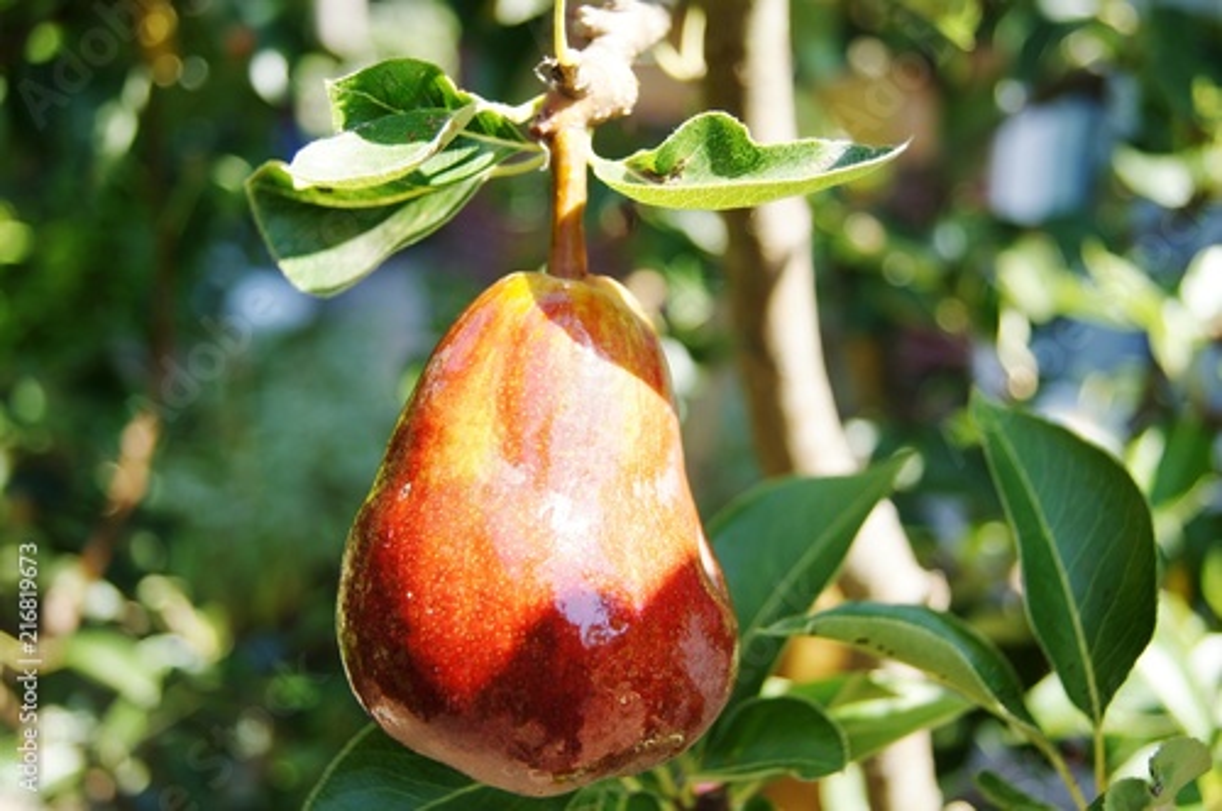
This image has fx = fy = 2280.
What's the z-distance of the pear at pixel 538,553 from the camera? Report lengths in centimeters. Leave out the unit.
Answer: 36.5
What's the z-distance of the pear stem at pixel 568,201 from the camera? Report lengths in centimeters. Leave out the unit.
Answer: 38.9
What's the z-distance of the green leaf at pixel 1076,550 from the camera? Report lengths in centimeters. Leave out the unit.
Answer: 48.0
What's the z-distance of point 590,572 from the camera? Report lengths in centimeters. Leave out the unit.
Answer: 36.7
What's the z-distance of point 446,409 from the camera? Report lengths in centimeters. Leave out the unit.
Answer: 38.0
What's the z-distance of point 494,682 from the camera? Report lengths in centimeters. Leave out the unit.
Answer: 36.5
